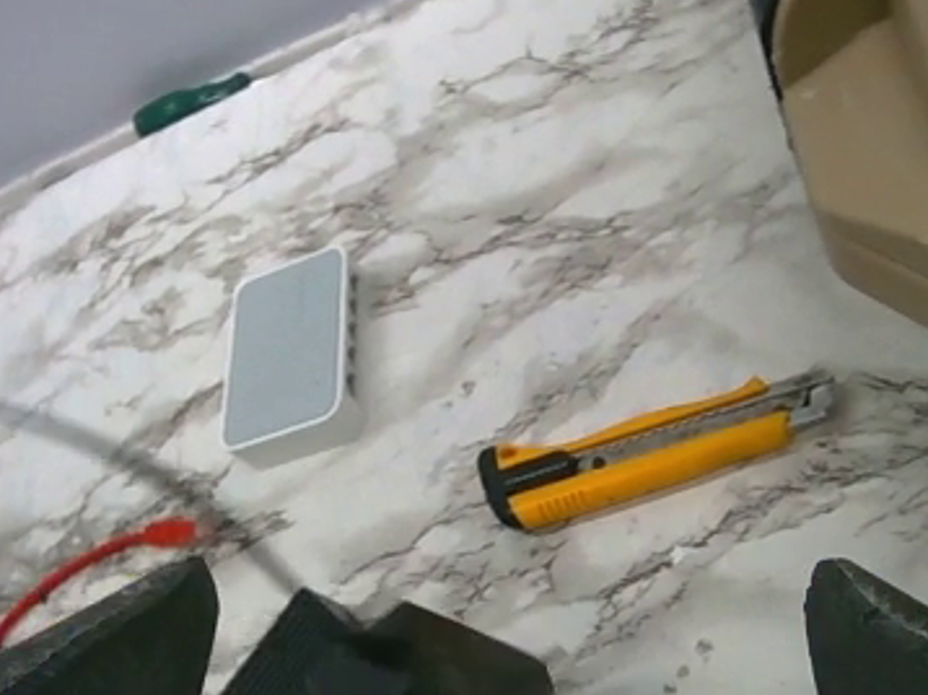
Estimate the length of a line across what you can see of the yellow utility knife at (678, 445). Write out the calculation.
Actual size ≈ 13.7 cm
Edges: (487, 495), (831, 407)
Apparent size = sqrt((831 - 487)^2 + (495 - 407)^2) = 355 px
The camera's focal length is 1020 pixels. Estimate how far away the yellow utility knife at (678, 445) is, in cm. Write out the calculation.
Depth = focal length * actual size / apparent size = 1020 * 13.7 / 355 = 39.4 cm
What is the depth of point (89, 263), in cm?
63.8
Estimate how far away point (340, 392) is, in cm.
46.1
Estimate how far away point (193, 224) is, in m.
0.61
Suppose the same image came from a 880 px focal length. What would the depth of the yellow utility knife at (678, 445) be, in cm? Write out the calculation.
Depth = focal length * actual size / apparent size = 880 * 13.7 / 355 = 34.0 cm
